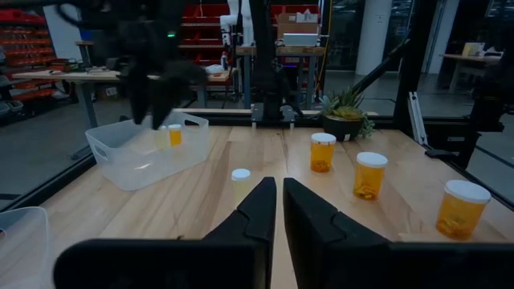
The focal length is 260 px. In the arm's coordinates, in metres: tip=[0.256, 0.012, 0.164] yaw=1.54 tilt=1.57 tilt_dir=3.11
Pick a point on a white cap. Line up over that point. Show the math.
White cap: pixel (467, 191)
Going straight down, the gripper lands: below the picture
Gap right in the picture ≈ 0.253 m
Gap up in the picture ≈ 0.190 m
Picture right, in the arm's axes = (cos(yaw), sin(yaw)) = (cos(1.54), sin(1.54)) = (0.031, 1.000)
Picture up, in the arm's axes = (-sin(yaw), cos(yaw)) = (-1.000, 0.031)
Move = gap right * picture right + gap up * picture up = 0.253 * (0.031, 1.000) + 0.190 * (-1.000, 0.031) = (-0.182, 0.259) m
Target = tip + move = (0.256, 0.012) + (-0.182, 0.259) = (0.074, 0.271) m
Distance to move = sqrt((-0.182)^2 + 0.259^2) = 0.317 m
Lined up before the move (within 0.02 m)? 0.317 >= 0.02, so no
